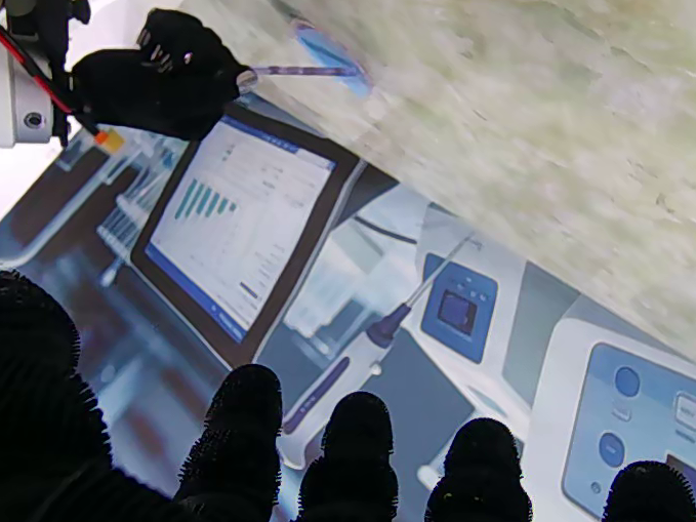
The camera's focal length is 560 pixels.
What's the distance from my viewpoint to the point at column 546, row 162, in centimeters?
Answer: The point at column 546, row 162 sits about 38.2 centimeters away.
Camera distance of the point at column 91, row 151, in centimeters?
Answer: Around 115.4 centimeters.
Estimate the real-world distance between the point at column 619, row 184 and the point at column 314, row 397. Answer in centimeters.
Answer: Straight line: 47.3 centimeters.
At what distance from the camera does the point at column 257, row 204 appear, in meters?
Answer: The depth is 0.900 meters.
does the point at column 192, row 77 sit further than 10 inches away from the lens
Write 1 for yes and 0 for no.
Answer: 1
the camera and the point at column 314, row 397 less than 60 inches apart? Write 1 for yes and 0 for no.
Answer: 1
